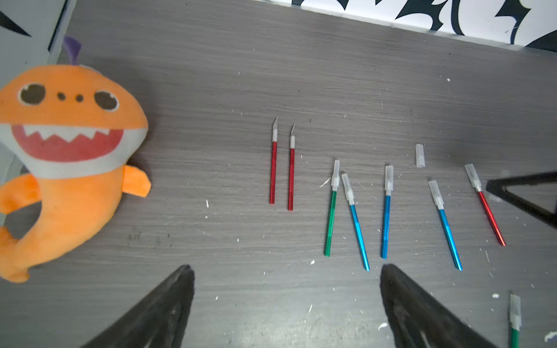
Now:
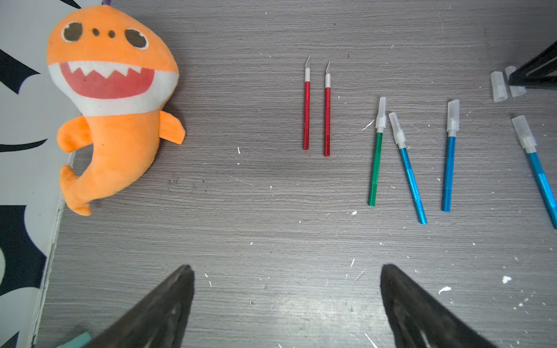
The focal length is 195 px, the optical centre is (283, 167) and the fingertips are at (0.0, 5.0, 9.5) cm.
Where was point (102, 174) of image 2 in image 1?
[49, 239]
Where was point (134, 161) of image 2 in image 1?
[91, 222]
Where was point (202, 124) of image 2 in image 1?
[170, 176]
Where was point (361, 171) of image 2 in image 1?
[319, 223]
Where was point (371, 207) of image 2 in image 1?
[327, 256]
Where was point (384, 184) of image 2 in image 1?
[337, 235]
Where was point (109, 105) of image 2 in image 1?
[68, 167]
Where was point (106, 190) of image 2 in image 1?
[52, 254]
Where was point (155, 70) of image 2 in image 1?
[124, 130]
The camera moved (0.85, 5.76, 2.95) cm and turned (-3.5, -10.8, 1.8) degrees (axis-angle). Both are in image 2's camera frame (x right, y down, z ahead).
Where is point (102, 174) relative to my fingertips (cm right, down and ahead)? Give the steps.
Match in image 1: (49, 239)
Lens distortion: small, but non-square pixels can throw off triangulation
Estimated depth ≈ 23.1 cm
Right of the camera ≈ -21.6 cm
Down from the camera ≈ 0.8 cm
From the fingertips = (right, down, depth) − fingertips = (-21.6, 0.8, 23.1) − (0.0, 5.0, 9.5) = (-21.6, -4.2, 13.6) cm
Is that point where the fingertips would close? no
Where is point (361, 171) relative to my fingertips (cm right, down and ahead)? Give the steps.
Match in image 1: (319, 223)
Lens distortion: small, but non-square pixels can throw off triangulation
Estimated depth ≈ 26.5 cm
Right of the camera = (x − centre x) × depth ÷ focal length = (361 − 283) × 26.5 ÷ 195 = 10.6 cm
Down from the camera = (y − centre y) × depth ÷ focal length = (171 − 167) × 26.5 ÷ 195 = 0.5 cm
From the fingertips = (right, down, depth) − fingertips = (10.6, 0.5, 26.5) − (0.0, 5.0, 9.5) = (10.6, -4.5, 17.0) cm
Is that point where the fingertips would close? no
